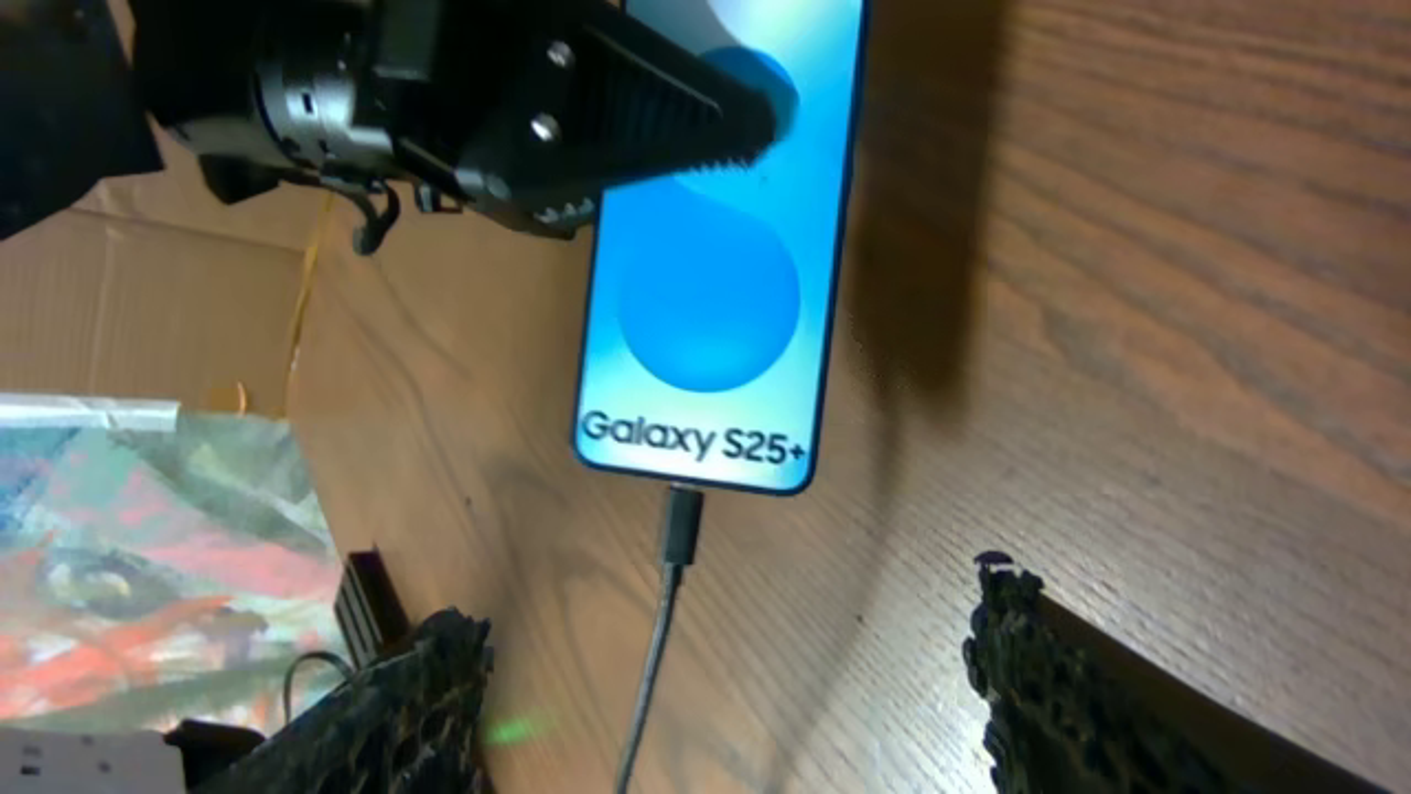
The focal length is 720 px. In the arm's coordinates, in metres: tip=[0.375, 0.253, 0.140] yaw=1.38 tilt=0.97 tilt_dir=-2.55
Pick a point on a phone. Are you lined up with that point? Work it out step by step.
Phone: at (708, 327)
Going straight down, the gripper lands at: (1085, 595)
Gap right in the image ≈ -0.066 m
Gap up in the image ≈ 0.073 m
Image right, in the arm's axes = (cos(yaw), sin(yaw)) = (cos(1.38), sin(1.38)) = (0.190, 0.982)
Image up, in the arm's axes = (-sin(yaw), cos(yaw)) = (-0.982, 0.190)
Move = gap right * image right + gap up * image up = -0.066 * (0.190, 0.982) + 0.073 * (-0.982, 0.190) = (-0.084, -0.051) m
New position = tip + move = (0.375, 0.253) + (-0.084, -0.051) = (0.291, 0.202) m
Length of the move = sqrt((-0.084)^2 + (-0.051)^2) = 0.098 m
Lined up (within 0.02 m)? 0.098 >= 0.02, so no
